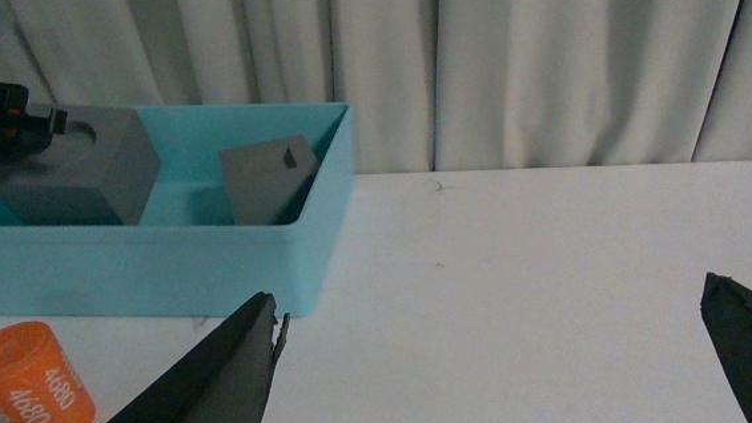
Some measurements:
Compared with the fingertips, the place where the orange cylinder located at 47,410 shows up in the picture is lower.
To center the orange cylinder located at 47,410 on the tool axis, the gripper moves 250 mm left and 227 mm down.
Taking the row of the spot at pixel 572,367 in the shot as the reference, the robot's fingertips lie above it.
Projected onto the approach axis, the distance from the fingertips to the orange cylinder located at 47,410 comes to 139 mm.
